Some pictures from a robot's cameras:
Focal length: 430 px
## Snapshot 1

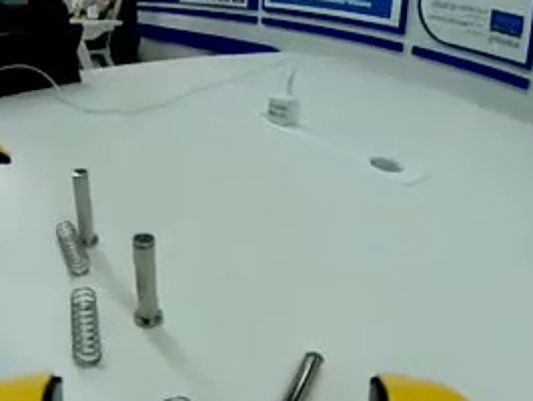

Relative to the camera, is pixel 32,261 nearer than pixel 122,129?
yes
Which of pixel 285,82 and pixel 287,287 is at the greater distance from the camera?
pixel 285,82
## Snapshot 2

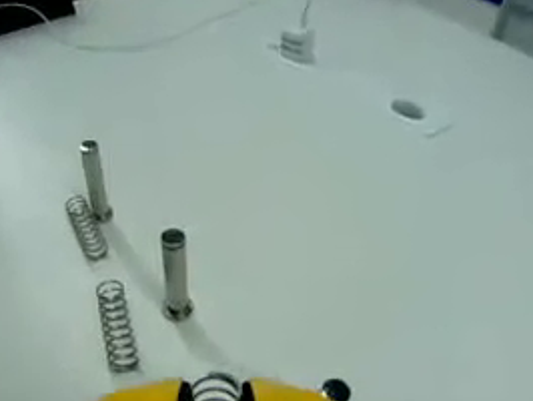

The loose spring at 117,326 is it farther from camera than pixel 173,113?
no
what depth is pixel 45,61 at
roughly 48.1 cm
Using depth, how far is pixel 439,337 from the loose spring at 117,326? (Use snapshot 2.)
roughly 18.5 cm
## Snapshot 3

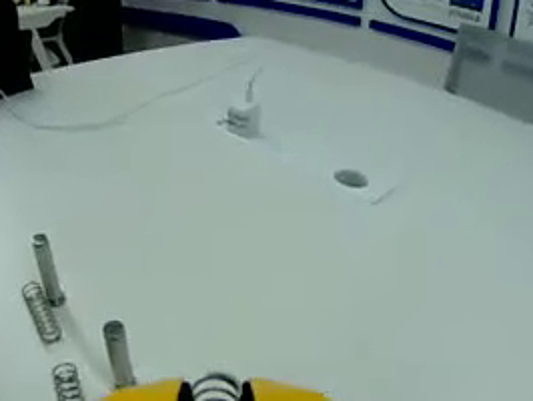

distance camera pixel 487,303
roughly 32.3 cm
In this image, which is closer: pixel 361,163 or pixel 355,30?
pixel 361,163
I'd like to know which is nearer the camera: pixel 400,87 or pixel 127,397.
pixel 127,397
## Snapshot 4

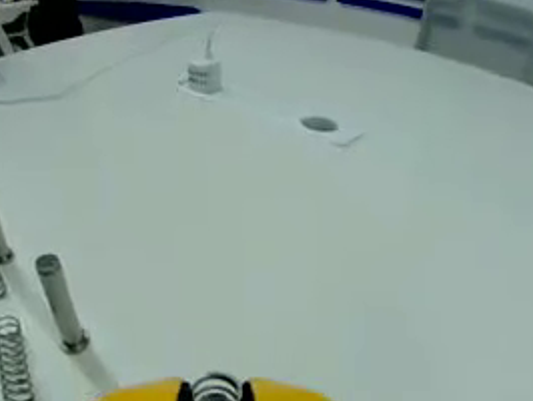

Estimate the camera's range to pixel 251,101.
roughly 51.2 cm
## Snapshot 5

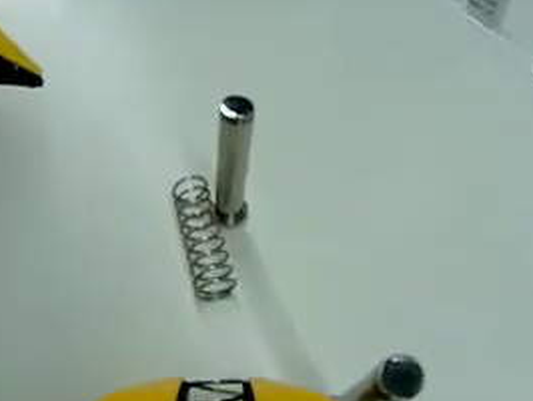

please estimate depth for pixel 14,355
roughly 12.7 cm
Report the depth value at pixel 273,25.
roughly 29.2 cm
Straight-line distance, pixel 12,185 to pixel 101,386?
roughly 10.7 cm
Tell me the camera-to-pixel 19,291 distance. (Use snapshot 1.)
roughly 23.4 cm
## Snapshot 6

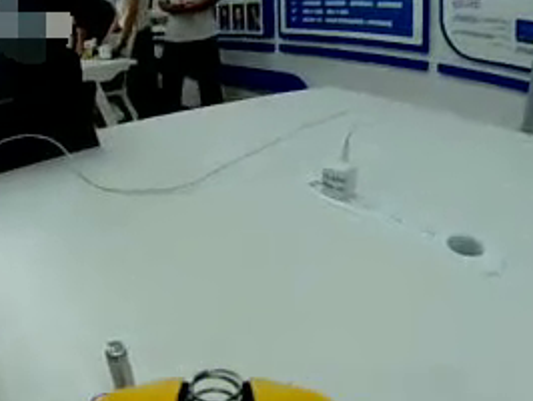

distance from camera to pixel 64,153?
roughly 64.9 cm
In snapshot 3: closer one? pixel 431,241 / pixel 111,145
pixel 431,241
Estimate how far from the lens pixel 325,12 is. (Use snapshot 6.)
roughly 253.2 cm
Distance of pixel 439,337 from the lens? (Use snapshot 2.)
roughly 22.7 cm
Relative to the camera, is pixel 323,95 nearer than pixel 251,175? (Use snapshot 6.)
no
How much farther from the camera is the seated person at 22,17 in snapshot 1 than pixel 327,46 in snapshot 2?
20.5 cm
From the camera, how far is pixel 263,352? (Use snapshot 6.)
roughly 27.5 cm
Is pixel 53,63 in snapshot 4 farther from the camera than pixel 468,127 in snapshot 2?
yes
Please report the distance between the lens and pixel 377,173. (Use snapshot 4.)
roughly 37.5 cm
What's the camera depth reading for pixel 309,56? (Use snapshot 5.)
roughly 26.7 cm
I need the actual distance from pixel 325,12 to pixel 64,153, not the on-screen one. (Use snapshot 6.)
roughly 231.7 cm
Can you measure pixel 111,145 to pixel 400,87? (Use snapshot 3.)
roughly 65.8 cm
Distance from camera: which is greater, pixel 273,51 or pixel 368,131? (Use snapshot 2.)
pixel 273,51
